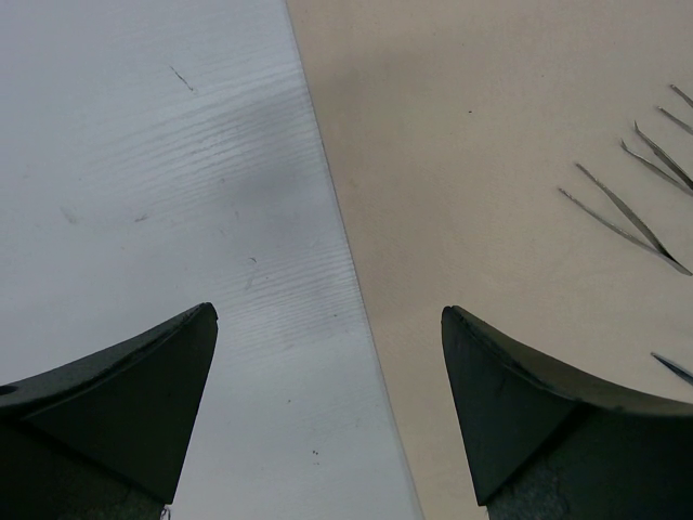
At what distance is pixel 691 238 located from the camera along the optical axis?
0.32 metres

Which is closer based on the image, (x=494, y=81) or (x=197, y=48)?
(x=197, y=48)

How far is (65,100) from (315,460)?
0.30m

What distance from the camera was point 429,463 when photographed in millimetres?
348

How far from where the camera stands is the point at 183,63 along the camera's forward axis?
9.57 inches

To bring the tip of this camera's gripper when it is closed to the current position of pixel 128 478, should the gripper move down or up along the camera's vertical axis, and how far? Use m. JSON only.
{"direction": "down", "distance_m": 0.028}

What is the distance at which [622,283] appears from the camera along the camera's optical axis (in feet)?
1.07

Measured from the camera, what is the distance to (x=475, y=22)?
259 millimetres

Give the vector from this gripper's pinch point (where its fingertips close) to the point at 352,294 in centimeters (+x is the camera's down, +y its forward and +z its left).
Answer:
(0.3, 14.8, -1.1)

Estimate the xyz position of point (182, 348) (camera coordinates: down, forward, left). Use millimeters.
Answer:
(23, 119, 45)

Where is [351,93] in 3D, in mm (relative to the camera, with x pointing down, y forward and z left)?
(-105, 260, -4)

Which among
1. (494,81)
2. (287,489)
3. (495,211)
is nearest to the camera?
(494,81)

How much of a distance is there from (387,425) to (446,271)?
0.13 m

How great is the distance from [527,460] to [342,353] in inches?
9.21

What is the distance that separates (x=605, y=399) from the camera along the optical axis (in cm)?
7.0

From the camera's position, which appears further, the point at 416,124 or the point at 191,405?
the point at 416,124

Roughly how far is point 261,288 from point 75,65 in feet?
0.55

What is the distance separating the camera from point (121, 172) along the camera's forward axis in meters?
0.26

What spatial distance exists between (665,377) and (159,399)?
412mm

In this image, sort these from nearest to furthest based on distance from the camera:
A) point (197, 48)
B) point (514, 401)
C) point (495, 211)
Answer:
1. point (514, 401)
2. point (197, 48)
3. point (495, 211)

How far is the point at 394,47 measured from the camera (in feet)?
0.84

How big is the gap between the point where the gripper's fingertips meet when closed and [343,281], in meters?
0.14

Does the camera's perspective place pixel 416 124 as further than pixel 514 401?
Yes

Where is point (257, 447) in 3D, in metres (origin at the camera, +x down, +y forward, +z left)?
(0.139, 0.322, 0.066)

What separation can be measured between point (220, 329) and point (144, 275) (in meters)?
0.06

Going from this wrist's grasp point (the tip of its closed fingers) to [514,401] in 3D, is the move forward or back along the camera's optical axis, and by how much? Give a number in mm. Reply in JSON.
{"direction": "back", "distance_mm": 63}

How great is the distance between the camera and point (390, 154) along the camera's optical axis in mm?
274
